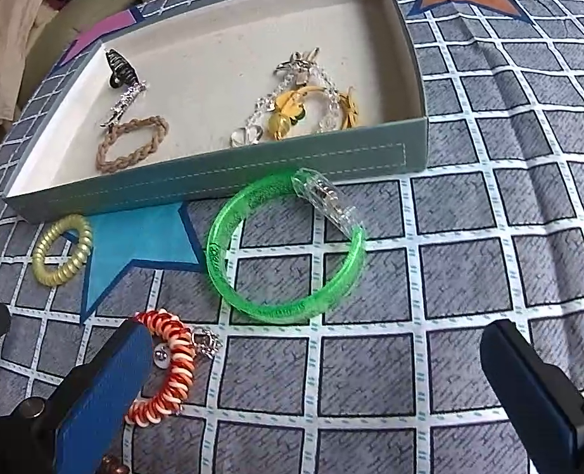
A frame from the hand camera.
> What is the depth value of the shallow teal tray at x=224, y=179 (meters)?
About 0.202 m from the camera.
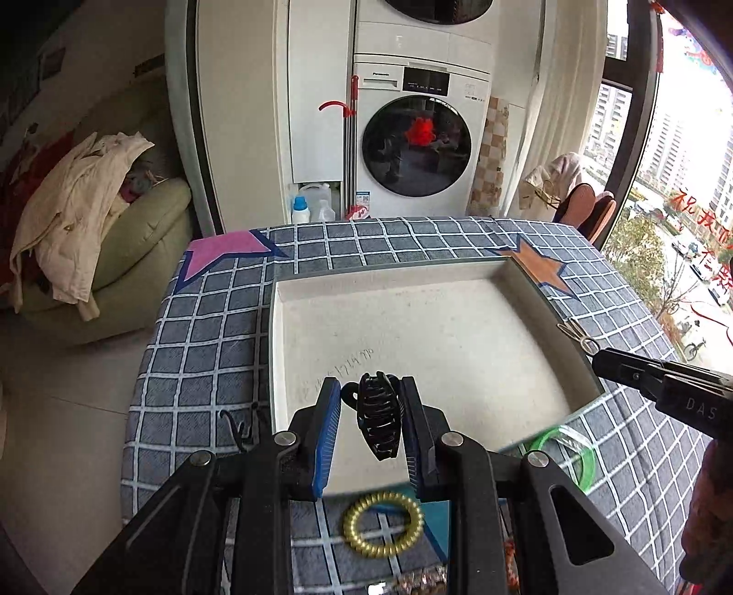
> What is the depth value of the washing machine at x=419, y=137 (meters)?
About 1.043 m from the camera.
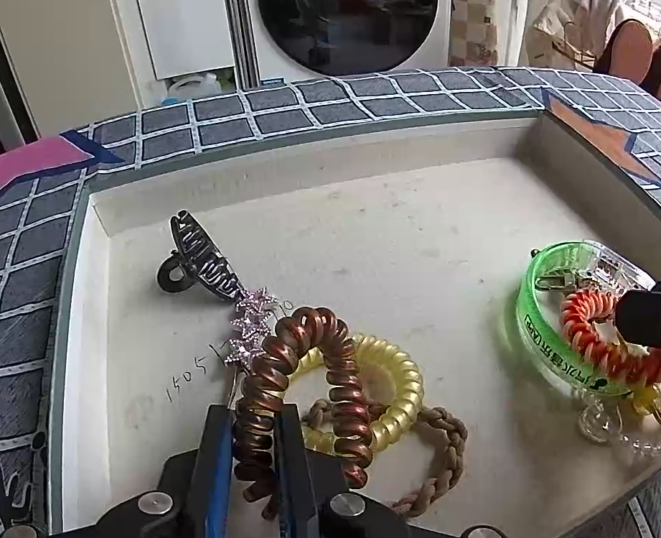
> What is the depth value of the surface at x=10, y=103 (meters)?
About 0.760 m from the camera.
